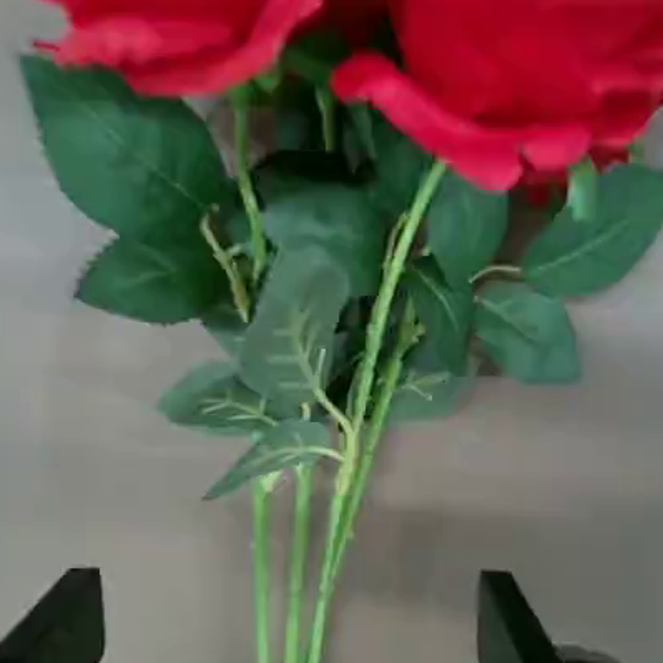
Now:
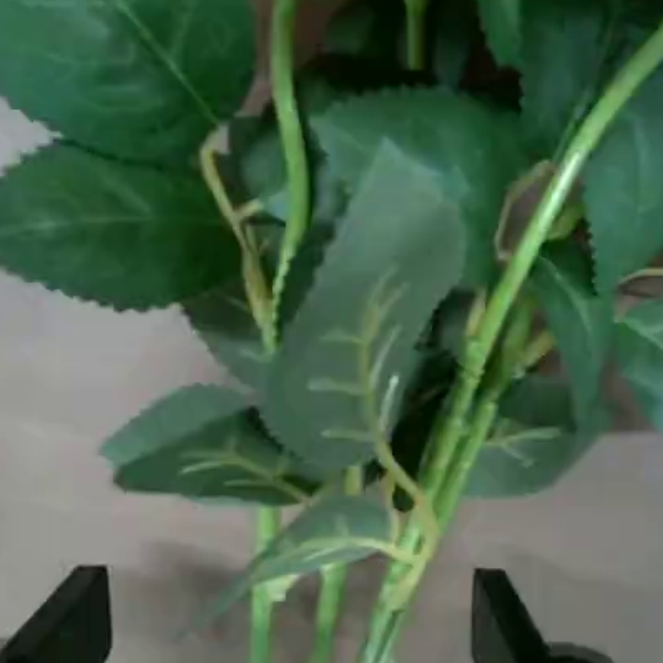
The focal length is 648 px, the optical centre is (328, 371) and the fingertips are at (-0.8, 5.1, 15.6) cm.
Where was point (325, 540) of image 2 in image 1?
[290, 449]
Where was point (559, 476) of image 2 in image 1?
[462, 407]
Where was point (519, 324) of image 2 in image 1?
[409, 309]
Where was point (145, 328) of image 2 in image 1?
[179, 332]
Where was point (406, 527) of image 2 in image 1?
[345, 441]
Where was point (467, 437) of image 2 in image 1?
[383, 383]
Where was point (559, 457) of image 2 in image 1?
[448, 393]
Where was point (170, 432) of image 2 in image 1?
[194, 389]
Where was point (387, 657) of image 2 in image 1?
[348, 531]
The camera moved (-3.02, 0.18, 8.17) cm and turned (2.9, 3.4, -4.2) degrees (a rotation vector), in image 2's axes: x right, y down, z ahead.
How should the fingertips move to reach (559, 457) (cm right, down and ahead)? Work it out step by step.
Match in image 1: (448, 393)
Lens distortion: small
Corrected for the turn = (448, 393) rotated by (-2.9, -3.4, 4.2) degrees = (406, 433)
Parallax in x = 406 − 559 = -153 px
Pixels from centre = 406 − 328 = 78 px
Depth = (focal length × move right − pixels from centre × move ahead) ÷ parallax = (648 × (-3.02) − 78 × 8.17) ÷ (-153) = (-1956.96 − 637.26) ÷ (-153) = -2594.22 ÷ (-153) = 17.0 cm
Right of the camera = (x − centre x) × depth ÷ focal length = (559 − 328) × 17.0 ÷ 648 = 6.1 cm
Down from the camera = (y − centre y) × depth ÷ focal length = (457 − 371) × 17.0 ÷ 648 = 2.3 cm
Offset = (right, down, depth) − fingertips = (6.1, 2.3, 17.0) − (-0.8, 5.1, 15.6) = (6.9, -2.8, 1.4) cm
Is that point where the fingertips would close? no
